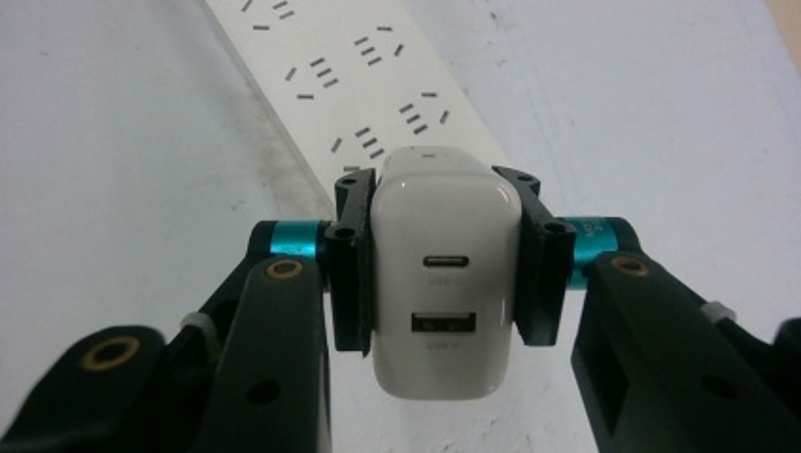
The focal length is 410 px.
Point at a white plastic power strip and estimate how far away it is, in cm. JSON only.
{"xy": [369, 85], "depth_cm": 20.2}
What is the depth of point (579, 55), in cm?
26.0
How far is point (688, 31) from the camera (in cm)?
27.8
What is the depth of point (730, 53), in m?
0.279
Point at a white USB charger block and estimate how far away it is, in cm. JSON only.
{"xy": [441, 274], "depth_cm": 9.0}
